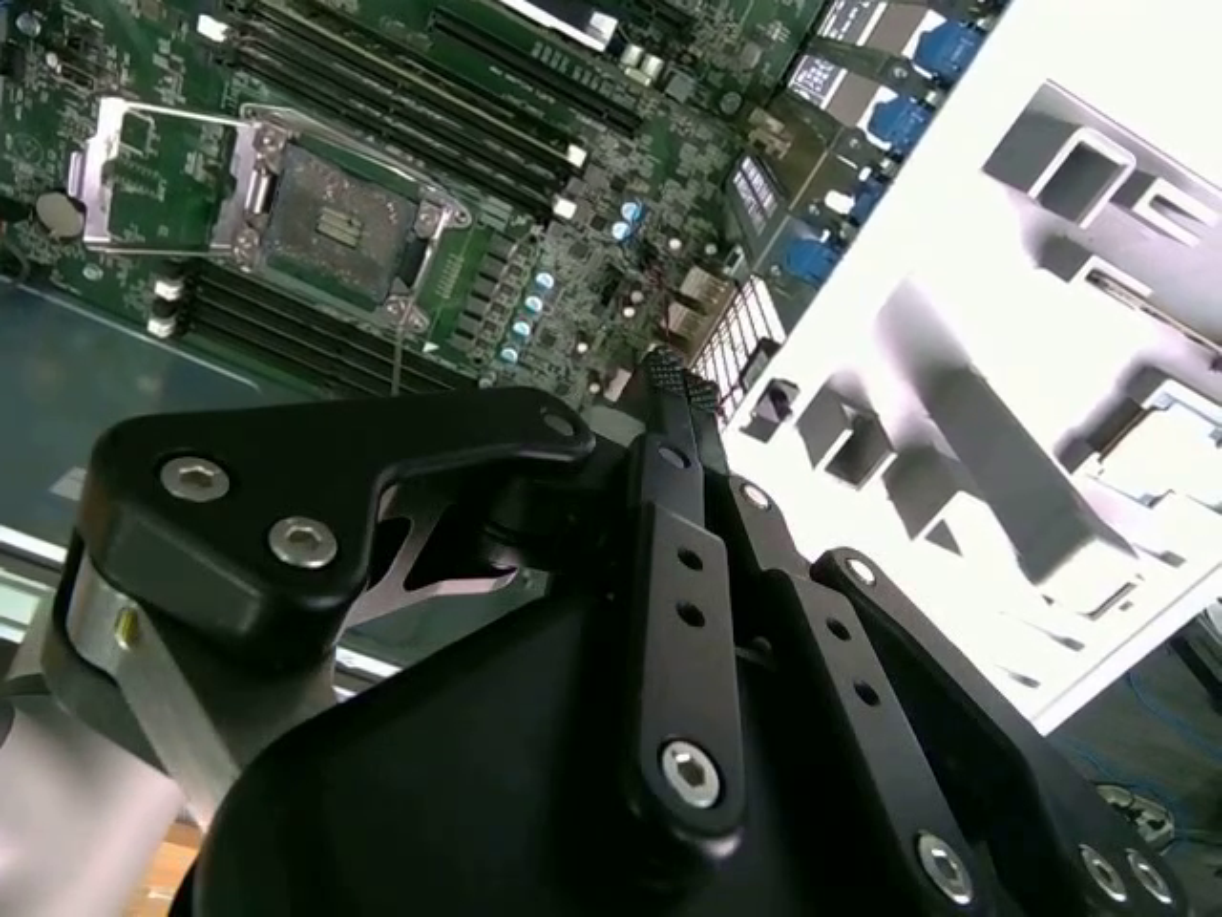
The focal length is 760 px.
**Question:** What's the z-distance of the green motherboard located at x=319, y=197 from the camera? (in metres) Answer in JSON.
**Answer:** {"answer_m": 0.327}

